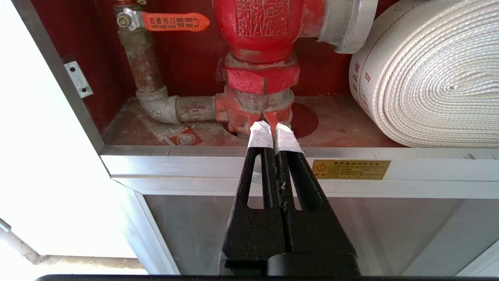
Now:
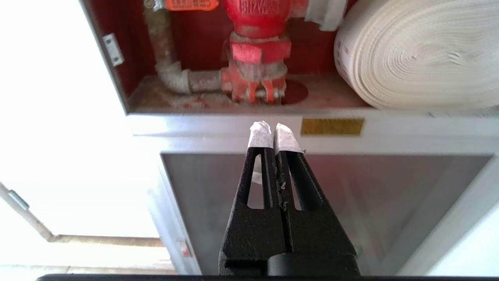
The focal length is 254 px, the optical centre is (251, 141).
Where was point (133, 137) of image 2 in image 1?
[111, 177]
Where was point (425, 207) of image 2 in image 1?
[452, 251]
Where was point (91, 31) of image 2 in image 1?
[44, 57]
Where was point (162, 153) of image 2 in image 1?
[145, 195]
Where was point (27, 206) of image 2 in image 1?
[9, 227]
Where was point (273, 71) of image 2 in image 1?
[278, 100]
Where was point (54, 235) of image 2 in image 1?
[41, 255]
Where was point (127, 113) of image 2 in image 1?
[101, 151]
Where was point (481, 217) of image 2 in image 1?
out of view
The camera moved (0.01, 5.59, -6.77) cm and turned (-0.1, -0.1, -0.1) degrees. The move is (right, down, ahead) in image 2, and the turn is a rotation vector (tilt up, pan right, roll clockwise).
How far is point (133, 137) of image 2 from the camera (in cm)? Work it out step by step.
Match in image 1: (111, 177)
Lens distortion: small
With the camera's turn undone = (111, 177) rotated by (0.1, 0.1, 0.1) degrees = (112, 176)
Disparity in y = 176 - 137 = 39 px
Pixels from centre = 176 - 141 = 35 px
Depth = (focal length × move down - pixels from centre × move ahead) / disparity = (254 × 5.59 - 35 × (-6.77)) / 39 = (1419.86 - (-236.95)) / 39 = 1656.81 / 39 = 42.5 cm
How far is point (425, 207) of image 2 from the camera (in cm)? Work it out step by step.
Match in image 1: (452, 251)
Lens distortion: small
With the camera's turn undone = (452, 251) rotated by (0.1, 0.1, 0.1) degrees = (452, 251)
Disparity in y = 251 - 207 = 44 px
Pixels from centre = 251 - 141 = 110 px
Depth = (focal length × move down - pixels from centre × move ahead) / disparity = (254 × 5.59 - 110 × (-6.77)) / 44 = (1419.86 - (-744.7)) / 44 = 2164.56 / 44 = 49.2 cm
